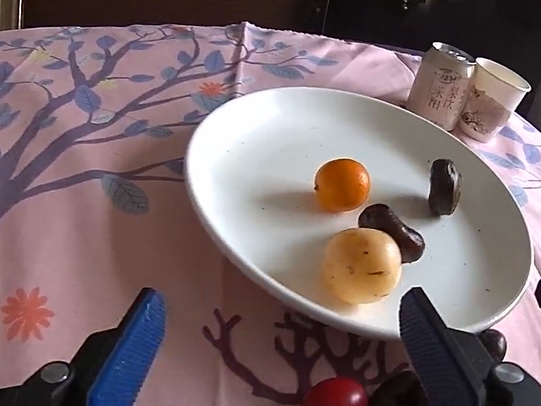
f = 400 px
Operator: Identify the one closer to the camera: the white plate @ (235,171) or the drink can @ (440,86). Use a full sentence.
Robot: Between the white plate @ (235,171) and the drink can @ (440,86), the one closer to the camera is the white plate.
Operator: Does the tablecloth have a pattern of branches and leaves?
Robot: Yes, it does.
Operator: Which sits in front relative to the camera, the paper cup @ (493,100) or the pale yellow fruit @ (360,264)? Use a full sentence.
Robot: Comparing the paper cup @ (493,100) and the pale yellow fruit @ (360,264), the smaller distance from the camera belongs to the pale yellow fruit.
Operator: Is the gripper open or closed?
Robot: It is open.
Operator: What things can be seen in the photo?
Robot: There is a white plate holding a small orange fruit, a pale yellow fruit and two dark brown objects, with a can, a cup, a red object and more dark objects around it on a patterned tablecloth.
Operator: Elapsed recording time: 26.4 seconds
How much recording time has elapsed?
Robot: The elapsed recording time is 26.4 seconds.
Operator: Is the pale yellow fruit @ (360,264) small enough across to fit a 0.03m opening? Return a boolean.
Robot: False
